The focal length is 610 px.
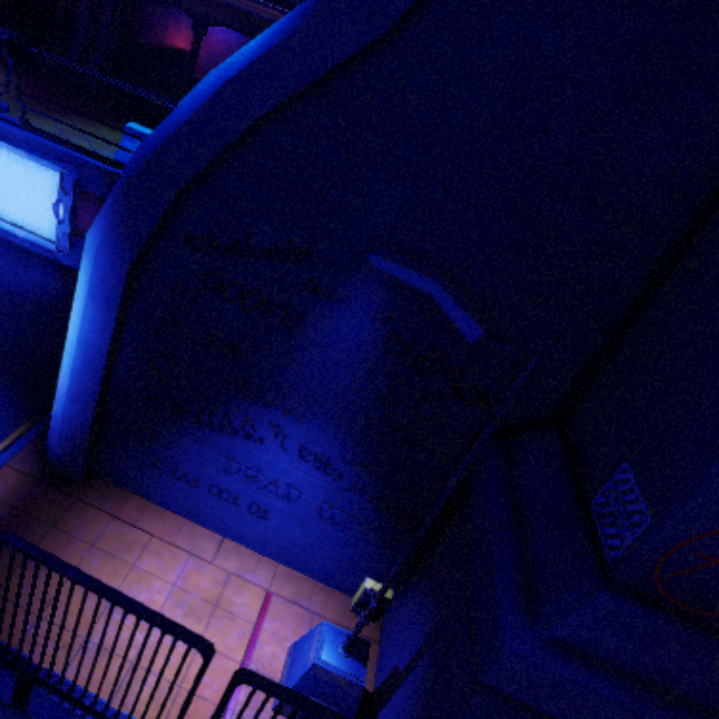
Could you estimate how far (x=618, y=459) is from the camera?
6595 mm

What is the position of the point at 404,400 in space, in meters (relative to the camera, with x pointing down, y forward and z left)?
(0.58, 8.69, -0.56)

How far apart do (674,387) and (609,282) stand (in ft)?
6.06

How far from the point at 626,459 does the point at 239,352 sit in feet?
16.3

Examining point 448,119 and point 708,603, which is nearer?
point 708,603

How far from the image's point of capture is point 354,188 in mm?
7560

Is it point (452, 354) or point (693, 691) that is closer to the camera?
point (693, 691)

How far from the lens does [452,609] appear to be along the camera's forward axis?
7663 millimetres

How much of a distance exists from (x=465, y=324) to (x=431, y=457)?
11.6ft

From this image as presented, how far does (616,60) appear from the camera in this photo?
675cm

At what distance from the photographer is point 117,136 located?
12368 millimetres

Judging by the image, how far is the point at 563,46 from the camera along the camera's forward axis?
6.75 metres

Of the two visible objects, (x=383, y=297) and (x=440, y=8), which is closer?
(x=440, y=8)

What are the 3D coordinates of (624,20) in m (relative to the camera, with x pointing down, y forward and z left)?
(-3.36, 6.60, -2.55)

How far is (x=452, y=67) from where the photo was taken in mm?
6919

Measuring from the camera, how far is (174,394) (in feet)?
30.0

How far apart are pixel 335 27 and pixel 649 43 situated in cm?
313

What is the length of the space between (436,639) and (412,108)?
629 cm

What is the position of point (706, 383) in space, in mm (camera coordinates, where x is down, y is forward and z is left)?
(211, 5829, -2915)

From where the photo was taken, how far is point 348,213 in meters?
7.69

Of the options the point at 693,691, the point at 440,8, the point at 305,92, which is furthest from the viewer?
the point at 305,92

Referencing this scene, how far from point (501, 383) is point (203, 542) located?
5.42m

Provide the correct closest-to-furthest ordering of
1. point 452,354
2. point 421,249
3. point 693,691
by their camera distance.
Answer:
1. point 693,691
2. point 421,249
3. point 452,354
